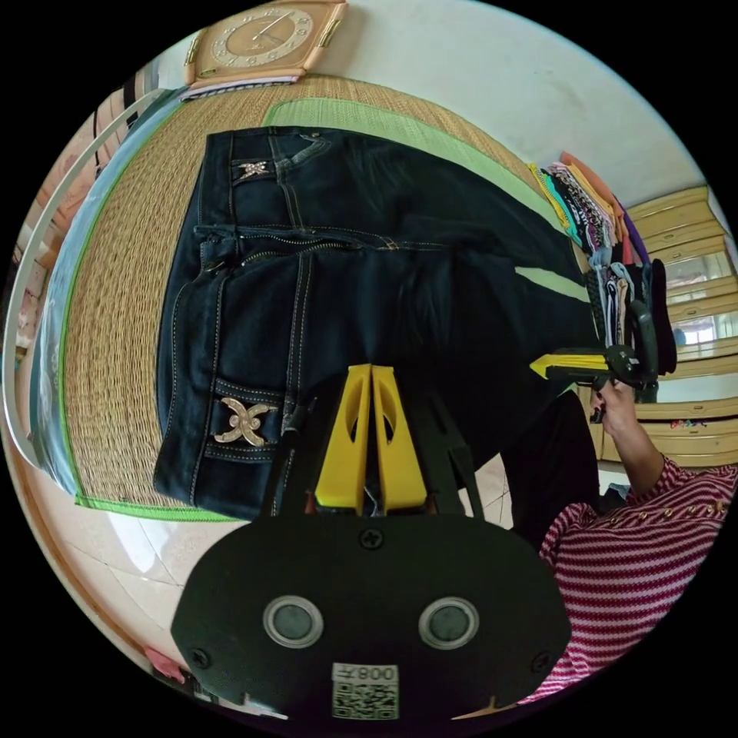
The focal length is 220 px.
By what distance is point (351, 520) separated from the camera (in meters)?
0.051

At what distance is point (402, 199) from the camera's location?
0.254 m

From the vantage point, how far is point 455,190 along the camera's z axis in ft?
1.021

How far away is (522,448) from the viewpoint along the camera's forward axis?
1.431 feet

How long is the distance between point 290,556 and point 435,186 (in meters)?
0.478

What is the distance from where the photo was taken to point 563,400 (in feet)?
1.357

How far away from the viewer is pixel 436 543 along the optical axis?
0.147 feet

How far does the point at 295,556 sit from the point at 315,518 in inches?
0.48

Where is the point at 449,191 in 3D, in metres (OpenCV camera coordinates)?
(0.141, -0.347, 0.302)

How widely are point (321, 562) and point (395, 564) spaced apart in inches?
0.72

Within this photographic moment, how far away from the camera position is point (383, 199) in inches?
9.52

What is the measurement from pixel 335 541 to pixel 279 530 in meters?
0.016

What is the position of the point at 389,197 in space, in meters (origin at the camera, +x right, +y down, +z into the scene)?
(0.022, -0.252, 0.245)

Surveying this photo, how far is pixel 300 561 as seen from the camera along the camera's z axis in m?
0.041

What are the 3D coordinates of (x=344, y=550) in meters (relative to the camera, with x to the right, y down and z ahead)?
(-0.007, 0.044, 0.044)

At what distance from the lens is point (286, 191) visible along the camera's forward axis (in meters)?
0.191
